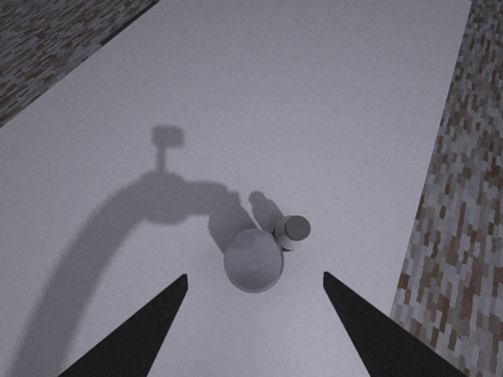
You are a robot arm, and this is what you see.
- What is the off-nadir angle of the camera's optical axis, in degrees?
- 21°
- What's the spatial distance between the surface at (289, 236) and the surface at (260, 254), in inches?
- 1.6 in
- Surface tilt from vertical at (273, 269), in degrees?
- 90°
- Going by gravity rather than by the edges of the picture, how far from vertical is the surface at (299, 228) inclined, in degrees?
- 90°
